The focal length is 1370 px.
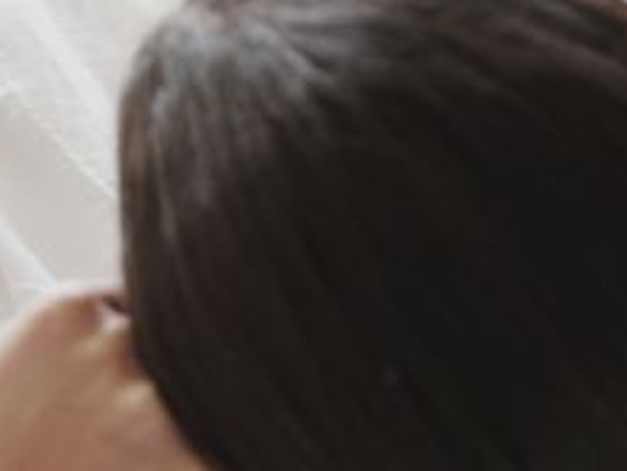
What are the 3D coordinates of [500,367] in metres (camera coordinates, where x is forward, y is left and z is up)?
(0.39, -0.05, -0.04)

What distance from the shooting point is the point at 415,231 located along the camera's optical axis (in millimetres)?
385

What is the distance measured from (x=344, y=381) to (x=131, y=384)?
0.12 m

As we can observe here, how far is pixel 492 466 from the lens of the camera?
40cm

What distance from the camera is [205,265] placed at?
402 millimetres

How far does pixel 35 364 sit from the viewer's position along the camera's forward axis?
20.8 inches

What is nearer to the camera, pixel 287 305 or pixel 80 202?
pixel 287 305

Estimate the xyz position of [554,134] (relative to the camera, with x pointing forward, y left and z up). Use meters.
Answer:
(0.39, -0.07, 0.03)

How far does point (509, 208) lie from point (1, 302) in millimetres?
485

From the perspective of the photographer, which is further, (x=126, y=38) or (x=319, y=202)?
(x=126, y=38)

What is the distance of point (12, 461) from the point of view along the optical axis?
54 cm

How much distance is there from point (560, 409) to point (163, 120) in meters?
0.14

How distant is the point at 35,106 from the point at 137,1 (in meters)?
0.13

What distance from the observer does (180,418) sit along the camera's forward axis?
451 millimetres

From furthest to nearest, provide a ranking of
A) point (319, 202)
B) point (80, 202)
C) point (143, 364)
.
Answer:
1. point (80, 202)
2. point (143, 364)
3. point (319, 202)

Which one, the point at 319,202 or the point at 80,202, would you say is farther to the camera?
the point at 80,202

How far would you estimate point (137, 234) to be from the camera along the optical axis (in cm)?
43

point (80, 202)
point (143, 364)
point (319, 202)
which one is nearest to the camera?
point (319, 202)

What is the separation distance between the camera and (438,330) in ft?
1.28

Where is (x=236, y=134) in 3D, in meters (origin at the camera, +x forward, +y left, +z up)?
(0.40, 0.02, 0.03)

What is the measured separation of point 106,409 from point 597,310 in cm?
19

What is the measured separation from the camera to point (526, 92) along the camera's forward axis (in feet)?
1.29

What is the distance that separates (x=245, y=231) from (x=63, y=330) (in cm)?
15
